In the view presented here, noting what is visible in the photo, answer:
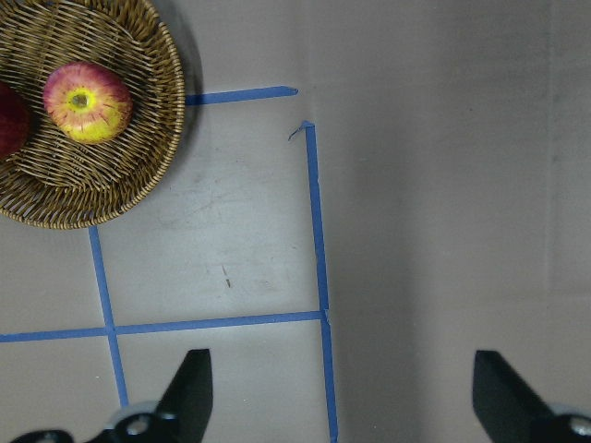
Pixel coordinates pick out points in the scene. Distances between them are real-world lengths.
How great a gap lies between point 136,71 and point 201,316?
0.26 meters

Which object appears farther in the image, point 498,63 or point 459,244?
point 459,244

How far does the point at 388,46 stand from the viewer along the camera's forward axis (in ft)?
1.36

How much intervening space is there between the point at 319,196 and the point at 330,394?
232 mm

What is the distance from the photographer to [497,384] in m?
0.12

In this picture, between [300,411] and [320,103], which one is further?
[300,411]

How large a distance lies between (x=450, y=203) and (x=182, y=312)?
0.31m

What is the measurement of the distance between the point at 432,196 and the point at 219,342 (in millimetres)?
283

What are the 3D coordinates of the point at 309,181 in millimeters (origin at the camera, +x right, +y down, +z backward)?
(6, -41, -443)

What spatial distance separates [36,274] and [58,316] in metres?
0.05

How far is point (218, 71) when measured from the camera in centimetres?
42.1

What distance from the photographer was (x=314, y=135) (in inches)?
17.04

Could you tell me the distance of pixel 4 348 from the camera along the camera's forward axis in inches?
19.36

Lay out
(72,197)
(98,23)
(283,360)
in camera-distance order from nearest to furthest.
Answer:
(98,23)
(72,197)
(283,360)

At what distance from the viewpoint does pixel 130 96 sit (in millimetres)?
398

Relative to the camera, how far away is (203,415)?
12.7 centimetres

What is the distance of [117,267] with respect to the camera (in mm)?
467

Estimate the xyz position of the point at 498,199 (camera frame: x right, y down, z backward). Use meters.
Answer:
(0.200, -0.022, -0.443)

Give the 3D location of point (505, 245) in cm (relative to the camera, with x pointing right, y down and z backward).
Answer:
(21.3, 2.6, -45.4)

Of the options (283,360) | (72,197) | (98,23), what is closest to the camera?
(98,23)

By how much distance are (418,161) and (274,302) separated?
8.40 inches

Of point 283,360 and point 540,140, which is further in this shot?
point 283,360

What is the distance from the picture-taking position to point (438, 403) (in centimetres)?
49.7
